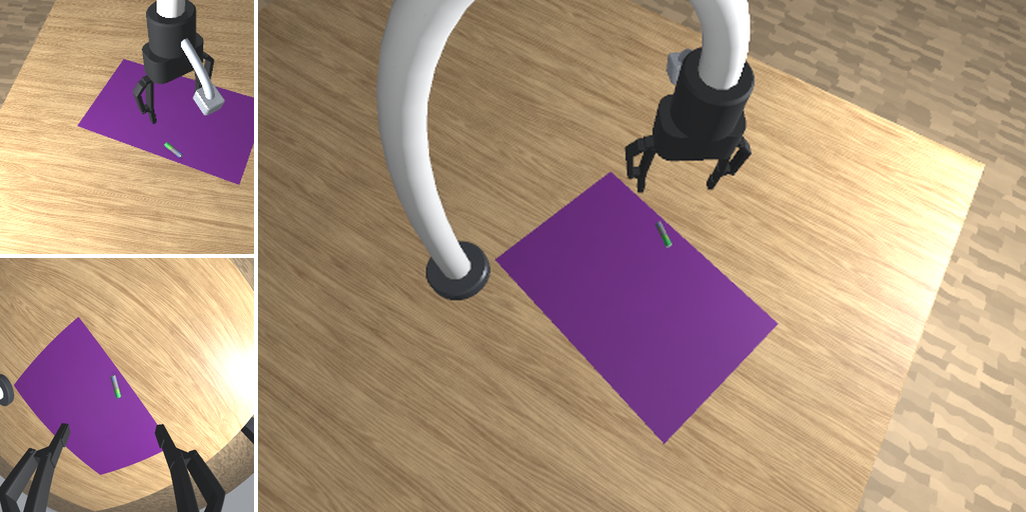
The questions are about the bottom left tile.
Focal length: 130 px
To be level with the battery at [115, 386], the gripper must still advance 5.0 inches.
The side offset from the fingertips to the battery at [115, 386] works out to 0.2 inches to the right.
